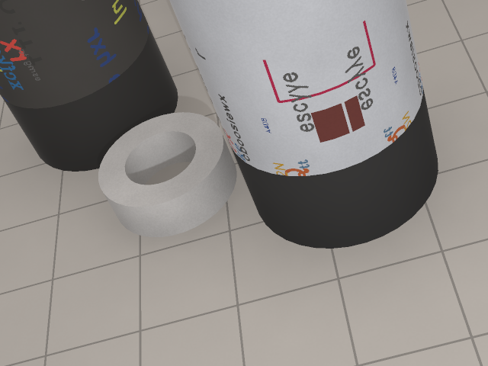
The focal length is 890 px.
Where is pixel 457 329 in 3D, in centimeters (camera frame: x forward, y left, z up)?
(29.6, -7.1, -4.9)

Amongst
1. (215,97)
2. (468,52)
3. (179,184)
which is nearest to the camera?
(215,97)

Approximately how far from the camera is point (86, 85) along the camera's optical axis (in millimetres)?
382

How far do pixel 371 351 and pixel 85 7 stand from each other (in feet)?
0.593

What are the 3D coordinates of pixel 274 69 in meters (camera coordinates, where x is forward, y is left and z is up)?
(0.278, -0.010, 0.036)

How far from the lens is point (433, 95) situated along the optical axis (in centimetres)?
38.1

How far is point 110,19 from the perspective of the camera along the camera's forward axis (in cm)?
37.6

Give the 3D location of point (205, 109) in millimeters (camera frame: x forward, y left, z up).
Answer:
(421, 18, 35)

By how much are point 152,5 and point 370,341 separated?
0.885ft

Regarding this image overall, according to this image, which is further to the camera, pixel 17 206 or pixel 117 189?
pixel 17 206

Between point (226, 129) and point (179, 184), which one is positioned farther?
point (179, 184)

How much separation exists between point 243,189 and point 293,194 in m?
0.057

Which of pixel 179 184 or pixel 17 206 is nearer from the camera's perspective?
pixel 179 184

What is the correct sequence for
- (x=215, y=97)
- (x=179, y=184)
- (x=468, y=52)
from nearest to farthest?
(x=215, y=97) < (x=179, y=184) < (x=468, y=52)

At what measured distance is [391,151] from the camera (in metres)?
0.311

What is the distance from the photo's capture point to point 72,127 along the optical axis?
15.58 inches

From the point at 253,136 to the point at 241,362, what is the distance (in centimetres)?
8.0

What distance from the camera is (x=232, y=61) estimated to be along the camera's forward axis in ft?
0.922

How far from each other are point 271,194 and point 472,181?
7.9 cm

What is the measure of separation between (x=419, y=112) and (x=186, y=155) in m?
0.117

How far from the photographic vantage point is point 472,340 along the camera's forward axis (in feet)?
0.957

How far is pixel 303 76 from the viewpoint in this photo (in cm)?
27.9

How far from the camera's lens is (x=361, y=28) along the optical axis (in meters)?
0.275
